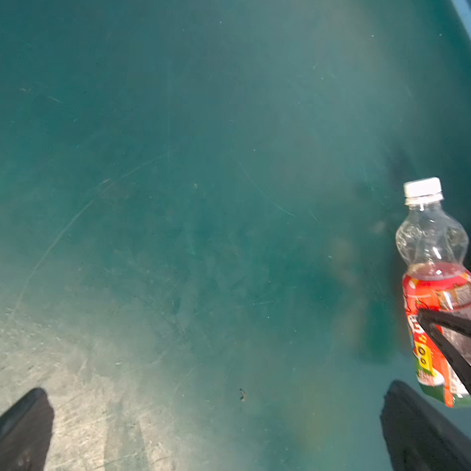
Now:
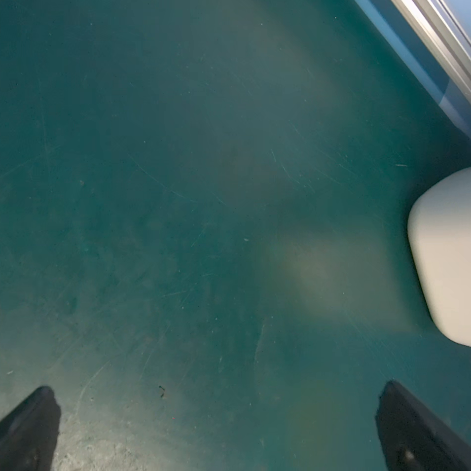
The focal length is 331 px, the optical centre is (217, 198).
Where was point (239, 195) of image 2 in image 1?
[329, 212]
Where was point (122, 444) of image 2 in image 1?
[204, 438]
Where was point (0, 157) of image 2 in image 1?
[128, 153]
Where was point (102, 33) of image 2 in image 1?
[228, 33]
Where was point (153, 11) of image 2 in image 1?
[275, 13]
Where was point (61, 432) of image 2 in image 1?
[156, 422]
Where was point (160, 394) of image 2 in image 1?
[240, 396]
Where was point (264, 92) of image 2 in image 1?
[364, 109]
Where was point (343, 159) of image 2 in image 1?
hidden
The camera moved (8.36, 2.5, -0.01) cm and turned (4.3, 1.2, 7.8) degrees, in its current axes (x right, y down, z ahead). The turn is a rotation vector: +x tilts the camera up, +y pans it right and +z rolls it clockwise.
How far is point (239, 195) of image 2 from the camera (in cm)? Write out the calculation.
Same point in image 1: (329, 212)
Lens distortion: small
Corrected for the turn = (329, 212) rotated by (-4.3, -1.2, -7.8) degrees = (324, 222)
Parallax in x = 324 - 239 = 85 px
Pixels from centre = 324 - 217 = 107 px
Depth = (focal length × move right - pixels from centre × move ahead) / parallax = (331 × 8.36 - 107 × (-0.01)) / 85 = (2767.16 - (-1.07)) / 85 = 2768.23 / 85 = 32.6 cm
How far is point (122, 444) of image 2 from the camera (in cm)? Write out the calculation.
Same point in image 1: (204, 438)
Lens distortion: small, but non-square pixels can throw off triangulation
Depth by eye ≈ 25.6 cm
